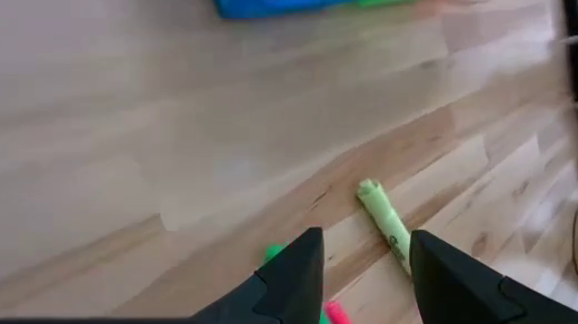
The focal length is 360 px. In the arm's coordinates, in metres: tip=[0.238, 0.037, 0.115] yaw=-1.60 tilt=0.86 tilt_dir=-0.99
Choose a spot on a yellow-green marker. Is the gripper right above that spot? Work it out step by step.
Yellow-green marker: at (385, 222)
Where the gripper would land: (209, 236)
Gap right in the image ≈ 0.126 m
Gap up in the image ≈ 0.007 m
Image right, in the arm's axes = (cos(yaw), sin(yaw)) = (cos(-1.60), sin(-1.60)) = (-0.029, -1.000)
Image up, in the arm's axes = (-sin(yaw), cos(yaw)) = (1.000, -0.029)
Move = gap right · image right + gap up · image up = 0.126 · (-0.029, -1.000) + 0.007 · (1.000, -0.029) = (0.003, -0.126) m
New position = tip + move = (0.238, 0.037) + (0.003, -0.126) = (0.241, -0.089) m
Length of the move = √(0.003² + (-0.126)²) = 0.126 m
Lined up (within 0.02 m)? 0.126 ≥ 0.02, so no
